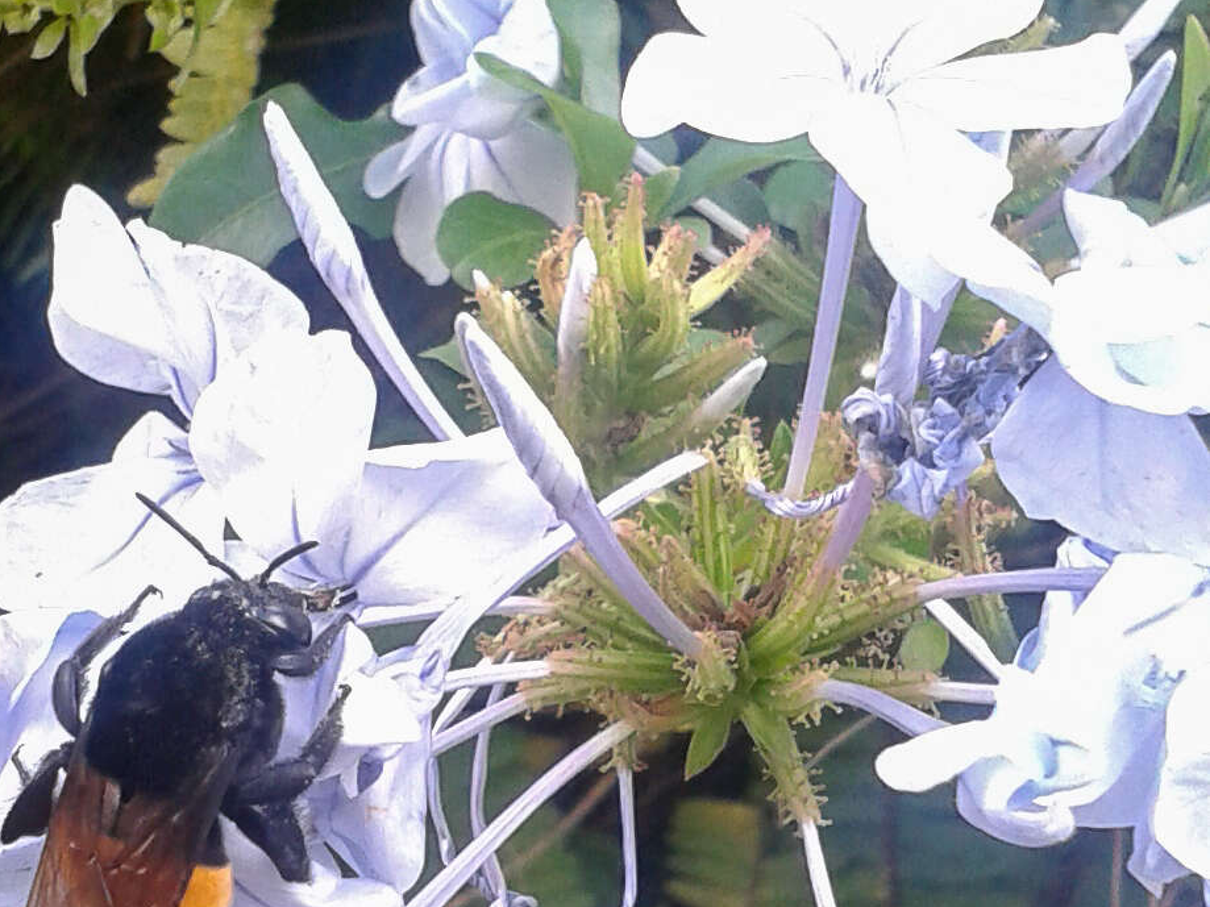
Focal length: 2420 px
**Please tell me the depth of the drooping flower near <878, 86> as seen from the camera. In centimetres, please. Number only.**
13.1

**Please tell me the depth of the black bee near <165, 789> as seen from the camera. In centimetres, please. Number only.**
14.8

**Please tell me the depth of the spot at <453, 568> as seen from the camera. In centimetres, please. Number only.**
13.3

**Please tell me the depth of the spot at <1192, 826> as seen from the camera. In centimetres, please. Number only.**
11.7

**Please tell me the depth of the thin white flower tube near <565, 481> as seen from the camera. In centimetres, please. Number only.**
12.7

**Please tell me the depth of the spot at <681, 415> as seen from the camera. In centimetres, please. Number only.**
15.1

